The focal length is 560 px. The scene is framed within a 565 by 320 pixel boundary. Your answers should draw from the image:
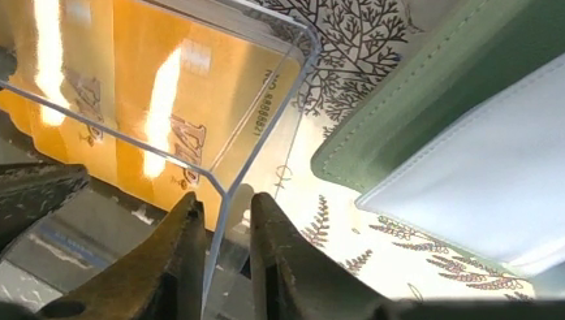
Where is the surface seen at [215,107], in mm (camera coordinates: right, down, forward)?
(-20, -16, 166)

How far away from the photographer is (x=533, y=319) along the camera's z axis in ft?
0.115

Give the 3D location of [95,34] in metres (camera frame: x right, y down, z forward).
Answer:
(-0.057, -0.039, 0.167)

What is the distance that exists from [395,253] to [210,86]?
0.090 m

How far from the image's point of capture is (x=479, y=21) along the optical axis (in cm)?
11.6

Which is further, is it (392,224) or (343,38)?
(392,224)

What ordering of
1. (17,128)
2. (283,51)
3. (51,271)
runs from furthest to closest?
(51,271), (17,128), (283,51)

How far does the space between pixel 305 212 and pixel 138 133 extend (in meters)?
0.067

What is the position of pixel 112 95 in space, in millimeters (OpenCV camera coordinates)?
(-55, -21, 177)

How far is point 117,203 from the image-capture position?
0.250 meters

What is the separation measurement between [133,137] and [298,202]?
63mm

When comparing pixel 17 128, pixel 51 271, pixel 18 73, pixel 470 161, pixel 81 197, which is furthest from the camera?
pixel 51 271

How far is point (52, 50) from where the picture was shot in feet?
0.575

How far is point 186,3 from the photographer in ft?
0.510

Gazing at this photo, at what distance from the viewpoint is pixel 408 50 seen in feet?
0.483

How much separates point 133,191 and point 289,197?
6.7 cm

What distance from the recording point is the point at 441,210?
0.152 metres

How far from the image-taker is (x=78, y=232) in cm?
28.5

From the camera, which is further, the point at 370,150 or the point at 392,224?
the point at 392,224

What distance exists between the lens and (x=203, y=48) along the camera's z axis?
157 millimetres

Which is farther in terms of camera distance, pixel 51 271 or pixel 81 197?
pixel 51 271

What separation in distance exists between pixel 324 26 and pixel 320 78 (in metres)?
0.017

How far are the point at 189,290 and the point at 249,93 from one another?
70 millimetres
